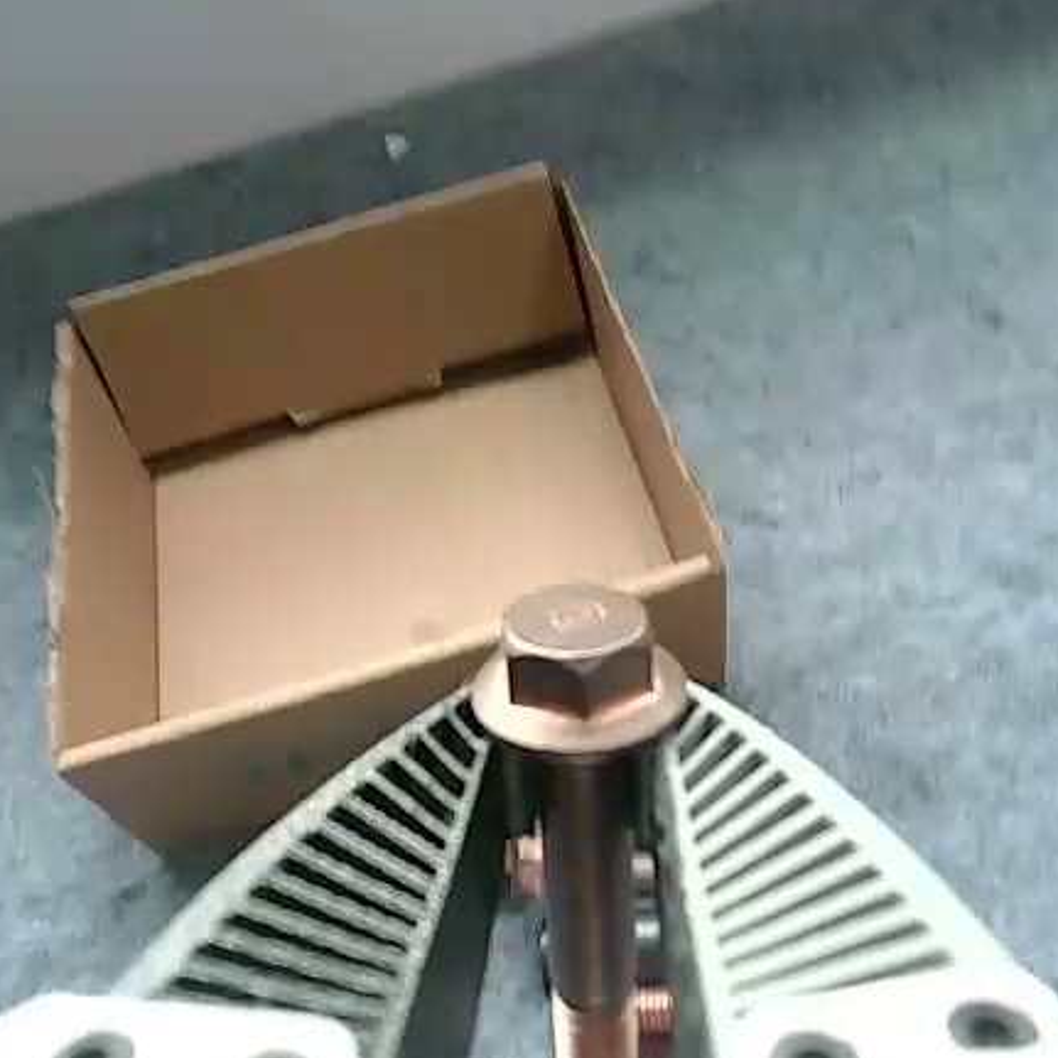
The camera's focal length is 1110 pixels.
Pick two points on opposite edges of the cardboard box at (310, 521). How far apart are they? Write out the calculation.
True size ~ 15.6 cm
Edge pixels: (50, 599), (664, 416)
Size in the image = sqrt((664 - 50)**2 + (599 - 416)**2) = 641 px
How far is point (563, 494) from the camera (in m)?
0.327
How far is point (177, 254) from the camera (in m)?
0.417
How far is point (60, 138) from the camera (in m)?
0.427
